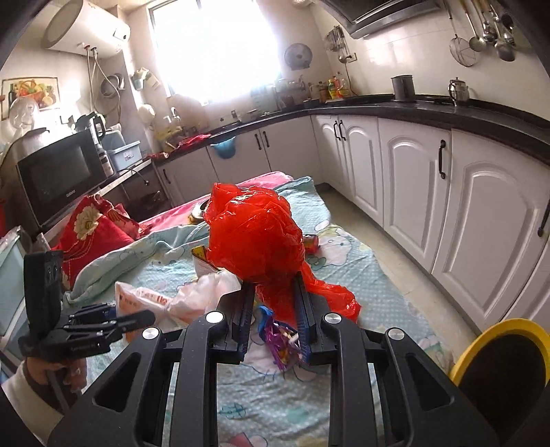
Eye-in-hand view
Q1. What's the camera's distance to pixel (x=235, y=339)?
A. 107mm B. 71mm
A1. B.

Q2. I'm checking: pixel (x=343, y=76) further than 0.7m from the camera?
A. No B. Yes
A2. B.

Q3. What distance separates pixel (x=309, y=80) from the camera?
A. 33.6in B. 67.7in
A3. B.

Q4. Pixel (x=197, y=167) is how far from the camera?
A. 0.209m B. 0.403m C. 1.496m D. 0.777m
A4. C.

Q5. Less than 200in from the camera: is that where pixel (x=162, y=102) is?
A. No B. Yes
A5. B.

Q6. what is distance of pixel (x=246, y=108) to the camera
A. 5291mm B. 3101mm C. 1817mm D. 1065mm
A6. C.

